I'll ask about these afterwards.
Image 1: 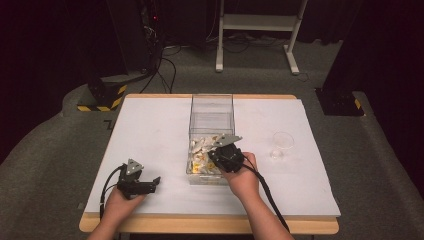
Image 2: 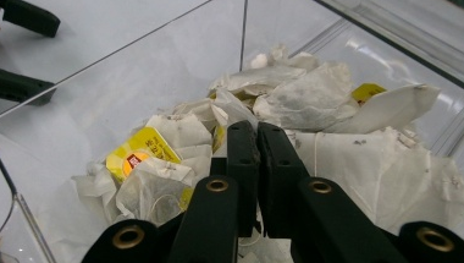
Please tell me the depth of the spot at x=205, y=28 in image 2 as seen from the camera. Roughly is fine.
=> 0.28 m.
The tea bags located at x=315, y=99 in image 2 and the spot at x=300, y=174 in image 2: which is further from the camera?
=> The tea bags located at x=315, y=99 in image 2.
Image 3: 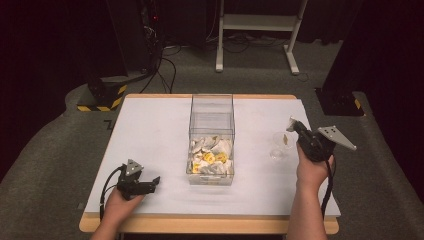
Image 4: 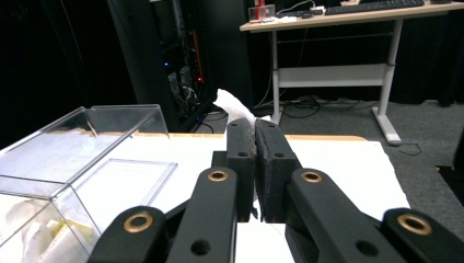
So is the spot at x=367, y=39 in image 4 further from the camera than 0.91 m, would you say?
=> Yep.
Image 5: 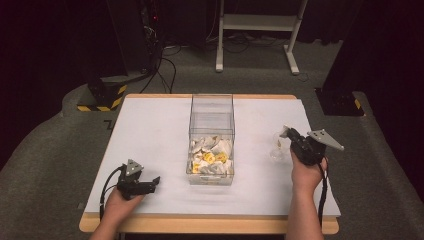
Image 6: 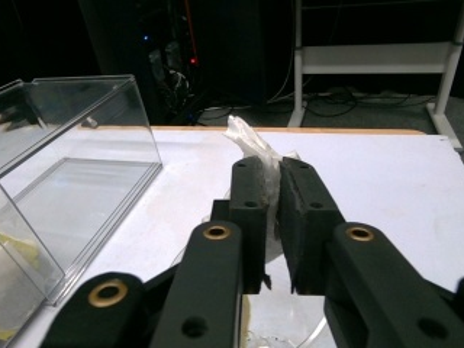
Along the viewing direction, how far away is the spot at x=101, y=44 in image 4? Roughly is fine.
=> 1.32 m.
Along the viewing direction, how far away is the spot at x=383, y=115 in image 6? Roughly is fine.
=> 1.69 m.
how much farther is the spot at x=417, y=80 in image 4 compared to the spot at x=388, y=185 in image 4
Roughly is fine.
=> 1.39 m.
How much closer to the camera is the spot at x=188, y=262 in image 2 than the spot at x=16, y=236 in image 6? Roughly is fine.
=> 0.16 m.
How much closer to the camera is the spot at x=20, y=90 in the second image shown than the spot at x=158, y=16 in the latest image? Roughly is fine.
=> 1.52 m.
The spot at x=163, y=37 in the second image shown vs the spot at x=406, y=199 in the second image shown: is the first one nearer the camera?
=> Nope.
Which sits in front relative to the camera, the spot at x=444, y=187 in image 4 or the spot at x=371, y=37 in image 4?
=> The spot at x=444, y=187 in image 4.
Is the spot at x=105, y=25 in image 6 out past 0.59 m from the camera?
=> Yep.
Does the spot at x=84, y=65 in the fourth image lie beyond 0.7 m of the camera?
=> Yep.
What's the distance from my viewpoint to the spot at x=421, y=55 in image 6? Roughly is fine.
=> 1.46 m.
